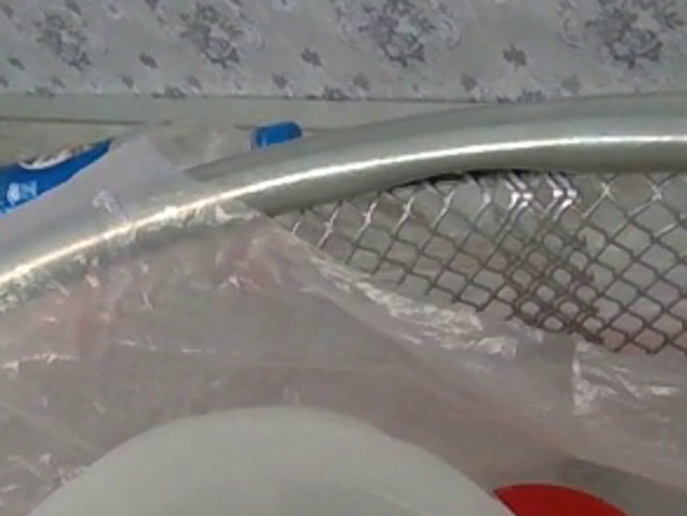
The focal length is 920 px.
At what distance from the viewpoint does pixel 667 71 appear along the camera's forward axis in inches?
17.76

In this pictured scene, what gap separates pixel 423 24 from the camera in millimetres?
476

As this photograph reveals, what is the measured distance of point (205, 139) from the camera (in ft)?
1.762

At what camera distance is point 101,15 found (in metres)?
0.553

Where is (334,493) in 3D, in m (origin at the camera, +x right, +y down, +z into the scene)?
(-0.001, 0.020, 0.076)

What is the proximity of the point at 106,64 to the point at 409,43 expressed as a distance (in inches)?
8.45

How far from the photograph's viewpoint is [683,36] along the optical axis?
1.414ft

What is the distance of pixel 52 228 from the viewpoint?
0.342 ft

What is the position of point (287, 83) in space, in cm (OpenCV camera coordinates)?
(-3.4, -10.3, 54.8)

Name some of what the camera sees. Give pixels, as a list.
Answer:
- liner bag [320, 360]

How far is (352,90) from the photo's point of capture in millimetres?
533

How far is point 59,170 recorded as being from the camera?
467 millimetres

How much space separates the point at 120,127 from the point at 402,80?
19.2cm
